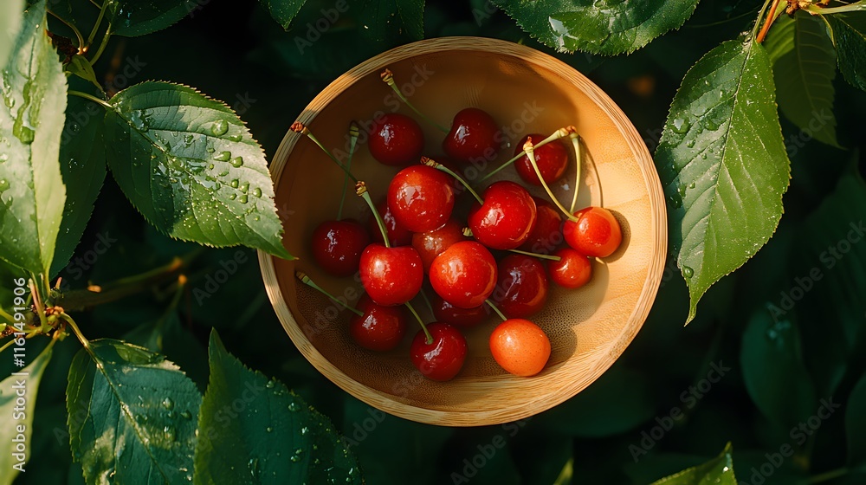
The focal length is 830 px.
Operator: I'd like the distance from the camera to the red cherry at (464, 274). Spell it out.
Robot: Thirty centimetres.
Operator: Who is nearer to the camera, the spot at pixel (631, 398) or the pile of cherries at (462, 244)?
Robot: The pile of cherries at (462, 244).
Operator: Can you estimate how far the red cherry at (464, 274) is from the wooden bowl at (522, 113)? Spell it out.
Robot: Seven centimetres.
